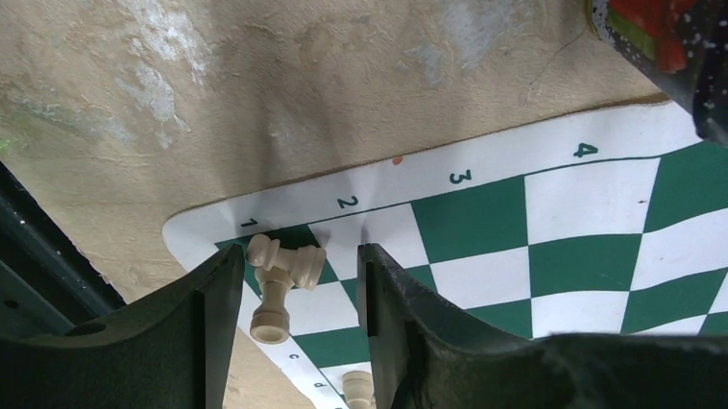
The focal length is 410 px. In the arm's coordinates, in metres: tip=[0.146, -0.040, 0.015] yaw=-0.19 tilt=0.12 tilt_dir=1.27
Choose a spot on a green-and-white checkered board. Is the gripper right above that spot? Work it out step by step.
Green-and-white checkered board: at (568, 238)
Where the gripper would land: (305, 251)
Offset right in the image: about 0.096 m
Offset up in the image: about 0.003 m
Image right, in the arm's axes = (cos(yaw), sin(yaw)) = (cos(-0.19), sin(-0.19)) = (0.982, -0.189)
Image up, in the arm's axes = (-sin(yaw), cos(yaw)) = (0.189, 0.982)
Move = offset right * image right + offset up * image up = 0.096 * (0.982, -0.189) + 0.003 * (0.189, 0.982) = (0.095, -0.015) m
Goal = tip + move = (0.146, -0.040) + (0.095, -0.015) = (0.241, -0.055) m
Length of the move = sqrt(0.095^2 + (-0.015)^2) = 0.096 m
Lined up (within 0.02 m)? 0.096 >= 0.02, so no
